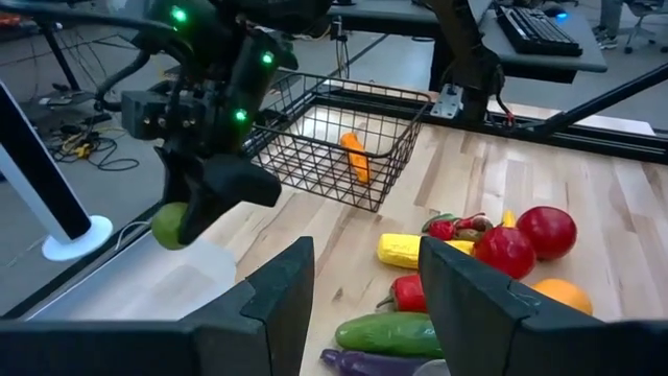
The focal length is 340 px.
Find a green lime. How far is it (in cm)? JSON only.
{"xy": [165, 224], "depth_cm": 32.2}
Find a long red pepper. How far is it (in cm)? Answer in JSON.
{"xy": [407, 294], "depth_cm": 37.3}
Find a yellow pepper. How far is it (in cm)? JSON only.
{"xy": [398, 244], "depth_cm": 42.2}
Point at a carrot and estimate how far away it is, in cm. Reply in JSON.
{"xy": [362, 165], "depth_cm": 57.8}
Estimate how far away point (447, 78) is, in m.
0.84
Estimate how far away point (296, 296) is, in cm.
7.9
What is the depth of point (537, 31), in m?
0.94
